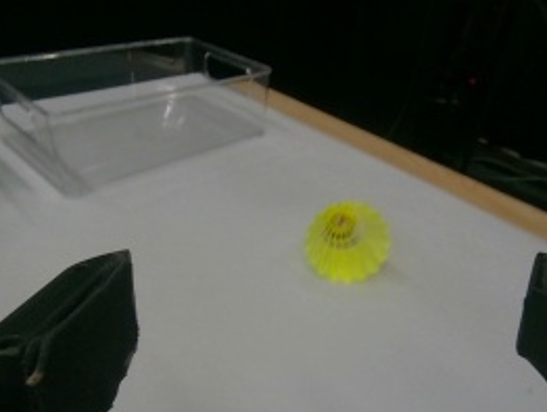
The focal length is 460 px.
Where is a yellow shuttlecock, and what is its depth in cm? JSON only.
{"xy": [347, 245], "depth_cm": 35.6}
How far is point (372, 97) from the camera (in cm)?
178.0
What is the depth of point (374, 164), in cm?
51.7
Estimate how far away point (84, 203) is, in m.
0.40
